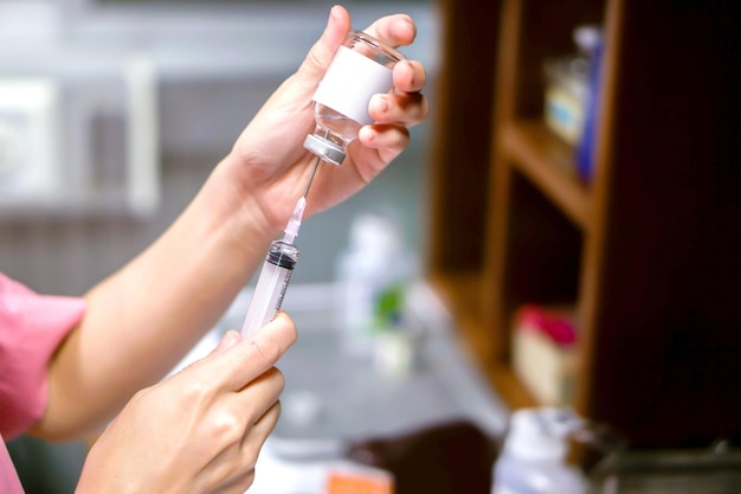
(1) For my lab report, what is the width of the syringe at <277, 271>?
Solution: Something like 1.6 cm.
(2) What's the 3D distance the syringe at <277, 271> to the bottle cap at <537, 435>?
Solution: That's roughly 27.0 cm.
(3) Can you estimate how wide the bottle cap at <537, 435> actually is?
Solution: Around 4.6 cm, I'd say.
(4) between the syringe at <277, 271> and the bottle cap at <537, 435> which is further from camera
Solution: The bottle cap sits farther back.
